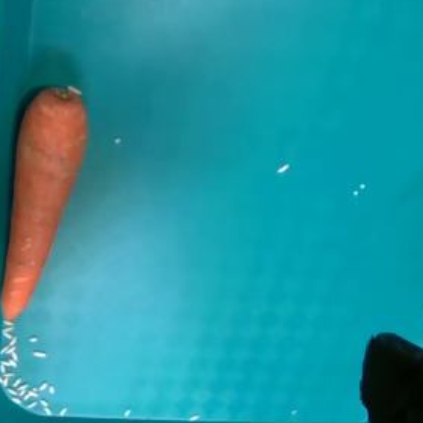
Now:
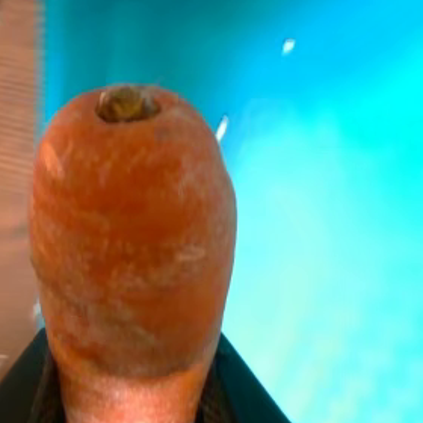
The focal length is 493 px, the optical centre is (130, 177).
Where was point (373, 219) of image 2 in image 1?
[177, 237]
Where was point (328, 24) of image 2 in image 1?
[136, 130]
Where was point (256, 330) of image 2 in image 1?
[119, 329]
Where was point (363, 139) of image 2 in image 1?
[163, 190]
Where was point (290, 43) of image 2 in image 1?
[118, 140]
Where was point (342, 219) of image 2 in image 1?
[160, 239]
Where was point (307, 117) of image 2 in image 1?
[132, 180]
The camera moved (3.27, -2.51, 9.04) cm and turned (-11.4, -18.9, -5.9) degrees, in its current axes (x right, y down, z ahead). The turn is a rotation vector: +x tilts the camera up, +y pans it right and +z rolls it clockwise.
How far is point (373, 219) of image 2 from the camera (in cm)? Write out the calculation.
In image 1: (177, 237)
Lens distortion: small
Without the rotation = (177, 237) rotated by (11.4, 18.9, 5.9) degrees = (351, 153)
Shift in y = 153 - 219 = -66 px
Pixels from centre = 153 - 177 = -24 px
Depth = (focal length * move down - pixels from centre * move ahead) / shift = (493 * (-2.51) - (-24) * 9.04) / (-66) = (-1237.43 - (-216.96)) / (-66) = -1020.47 / (-66) = 15.5 cm
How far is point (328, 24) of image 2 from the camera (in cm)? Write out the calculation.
In image 1: (136, 130)
Lens distortion: small
Without the rotation = (136, 130) rotated by (11.4, 18.9, 5.9) degrees = (321, 30)
Shift in x = 321 - 328 = -7 px, too small to triangulate
Depth by eye ~ 12.2 cm
